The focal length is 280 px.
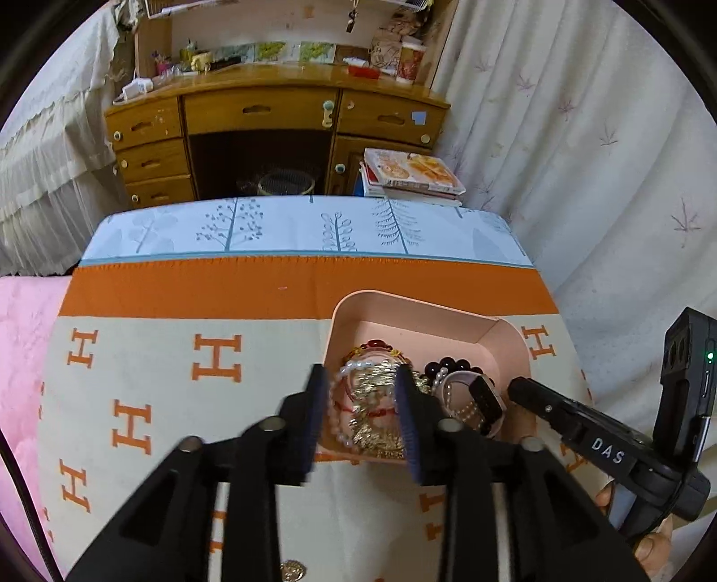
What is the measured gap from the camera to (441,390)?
0.678ft

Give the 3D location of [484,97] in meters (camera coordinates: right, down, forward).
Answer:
(0.359, -0.584, 0.556)

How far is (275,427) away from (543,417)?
0.544 ft

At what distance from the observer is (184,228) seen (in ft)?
0.944

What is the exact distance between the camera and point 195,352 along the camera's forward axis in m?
0.211

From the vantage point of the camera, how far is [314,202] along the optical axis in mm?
348

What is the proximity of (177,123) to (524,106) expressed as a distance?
0.993 m

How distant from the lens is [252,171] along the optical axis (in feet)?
3.406

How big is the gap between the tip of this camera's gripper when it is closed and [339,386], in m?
0.082

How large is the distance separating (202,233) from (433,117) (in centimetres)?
78.9

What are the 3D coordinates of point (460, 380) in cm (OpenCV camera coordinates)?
(9.0, 6.7, 22.3)

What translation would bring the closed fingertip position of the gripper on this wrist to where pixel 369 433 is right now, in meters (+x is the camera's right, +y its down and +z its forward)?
(0.009, 0.060, 0.056)

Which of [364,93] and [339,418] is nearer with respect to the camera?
[339,418]

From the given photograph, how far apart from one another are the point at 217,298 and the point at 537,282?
16.13 inches

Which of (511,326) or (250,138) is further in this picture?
(250,138)

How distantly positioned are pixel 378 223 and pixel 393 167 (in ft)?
1.256

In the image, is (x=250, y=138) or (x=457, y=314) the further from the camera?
(x=250, y=138)

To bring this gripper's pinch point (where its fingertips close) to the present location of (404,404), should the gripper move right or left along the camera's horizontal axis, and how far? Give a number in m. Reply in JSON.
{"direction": "right", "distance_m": 0.017}

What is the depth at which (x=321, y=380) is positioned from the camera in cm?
10.4

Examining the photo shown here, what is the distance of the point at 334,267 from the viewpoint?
0.942 ft

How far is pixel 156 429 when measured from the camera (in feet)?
0.542

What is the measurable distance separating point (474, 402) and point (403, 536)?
0.429ft

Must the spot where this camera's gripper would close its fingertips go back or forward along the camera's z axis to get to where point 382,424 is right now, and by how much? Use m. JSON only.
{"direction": "forward", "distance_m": 0.062}

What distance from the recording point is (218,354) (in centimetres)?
21.5

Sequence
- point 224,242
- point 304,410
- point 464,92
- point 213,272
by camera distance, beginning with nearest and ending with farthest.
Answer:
point 304,410
point 213,272
point 224,242
point 464,92

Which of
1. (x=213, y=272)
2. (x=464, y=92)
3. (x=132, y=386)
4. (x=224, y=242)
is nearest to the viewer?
(x=132, y=386)

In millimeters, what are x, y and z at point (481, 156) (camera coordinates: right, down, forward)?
(360, -428, 657)
